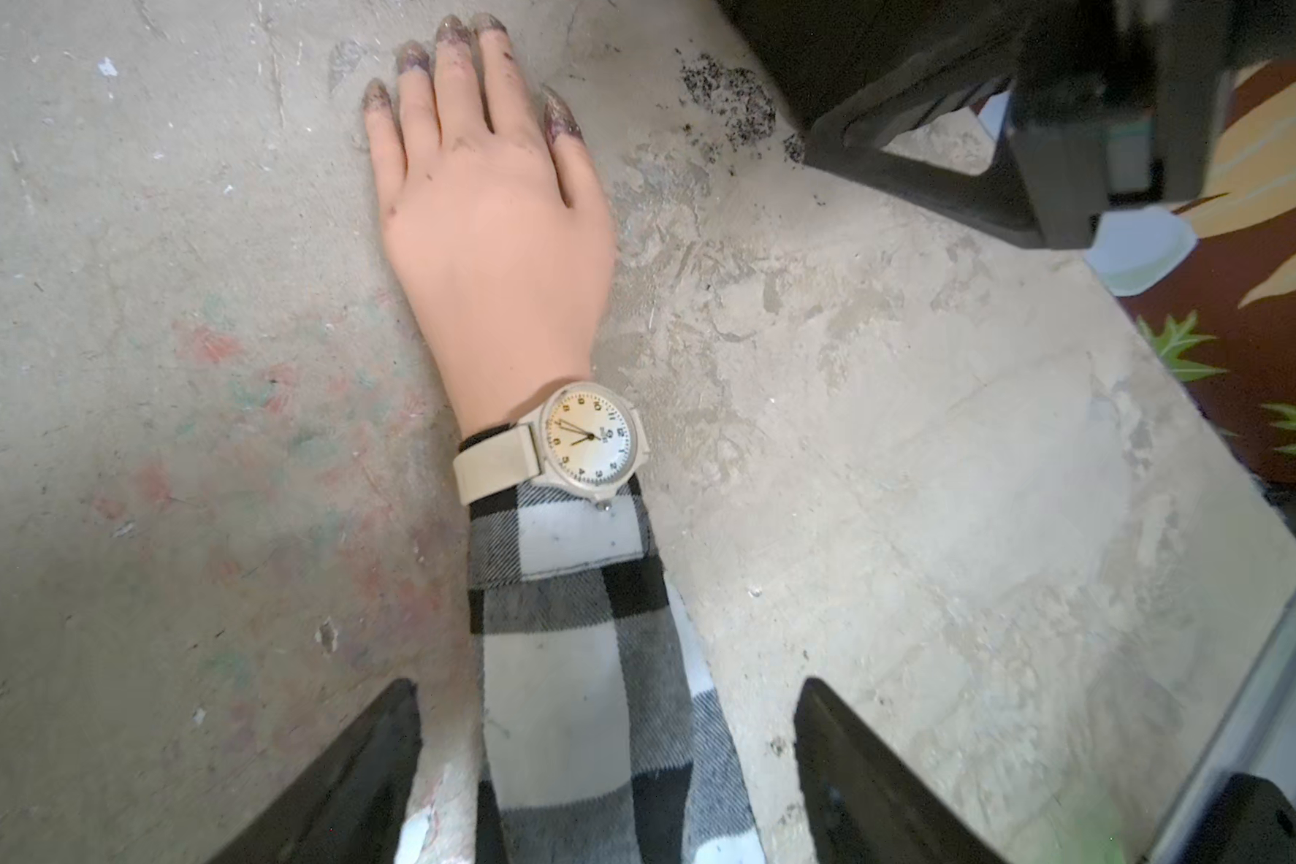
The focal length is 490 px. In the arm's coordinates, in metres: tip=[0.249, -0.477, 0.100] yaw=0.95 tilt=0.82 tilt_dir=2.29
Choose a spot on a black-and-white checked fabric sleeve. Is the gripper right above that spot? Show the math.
Black-and-white checked fabric sleeve: at (611, 789)
Going straight down, the gripper lands at: (581, 682)
Offset right in the image ≈ 0.009 m
Offset up in the image ≈ -0.024 m
Image right, in the arm's axes = (cos(yaw), sin(yaw)) = (cos(0.95), sin(0.95)) = (0.582, 0.813)
Image up, in the arm's axes = (-sin(yaw), cos(yaw)) = (-0.813, 0.582)
Move = offset right * image right + offset up * image up = 0.009 * (0.582, 0.813) + (-0.024) * (-0.813, 0.582) = (0.025, -0.007) m
Goal = tip + move = (0.249, -0.477) + (0.025, -0.007) = (0.274, -0.484) m
Distance to move = sqrt(0.025^2 + (-0.007)^2) = 0.026 m
Lined up (within 0.02 m)? 0.026 >= 0.02, so no
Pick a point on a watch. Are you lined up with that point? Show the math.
Watch: at (576, 445)
Going straight down, the gripper lands at: (581, 682)
Offset right in the image ≈ -0.003 m
Offset up in the image ≈ 0.059 m
Image right, in the arm's axes = (cos(yaw), sin(yaw)) = (cos(0.95), sin(0.95)) = (0.582, 0.813)
Image up, in the arm's axes = (-sin(yaw), cos(yaw)) = (-0.813, 0.582)
Move = offset right * image right + offset up * image up = -0.003 * (0.582, 0.813) + 0.059 * (-0.813, 0.582) = (-0.050, 0.032) m
Goal = tip + move = (0.249, -0.477) + (-0.050, 0.032) = (0.199, -0.445) m
Distance to move = sqrt((-0.050)^2 + 0.032^2) = 0.059 m
Lined up (within 0.02 m)? 0.059 >= 0.02, so no
